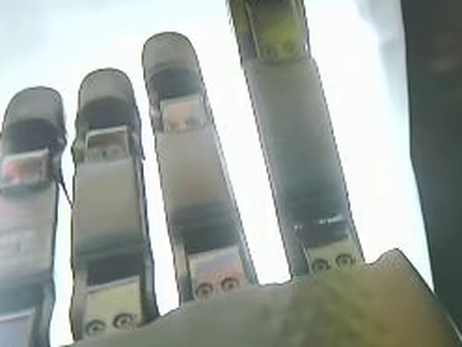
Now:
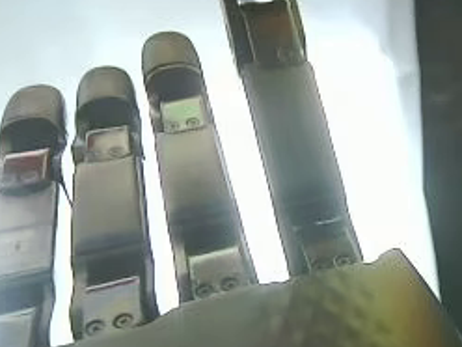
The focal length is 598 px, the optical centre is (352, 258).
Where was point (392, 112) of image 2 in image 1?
[378, 81]
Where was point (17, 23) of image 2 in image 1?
out of view
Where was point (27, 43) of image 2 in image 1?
out of view
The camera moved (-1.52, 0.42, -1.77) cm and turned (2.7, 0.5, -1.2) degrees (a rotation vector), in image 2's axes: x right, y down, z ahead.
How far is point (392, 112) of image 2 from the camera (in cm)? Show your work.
Same point in image 1: (378, 81)
Lens distortion: small
With the camera's turn undone = (378, 81) rotated by (-2.7, -0.5, 1.2) degrees = (376, 112)
Disparity in x = 376 - 392 = -16 px
Pixels from centre = 376 - 352 = 24 px
Depth = (focal length * move right - pixels from centre * move ahead) / disparity = (598 * (-1.52) - 24 * (-1.77)) / (-16) = (-908.96 - (-42.48)) / (-16) = -866.48 / (-16) = 54.2 cm
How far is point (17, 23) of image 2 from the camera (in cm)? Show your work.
Same point in image 1: out of view, so can't triangulate
Depth by eye ~ 36.2 cm
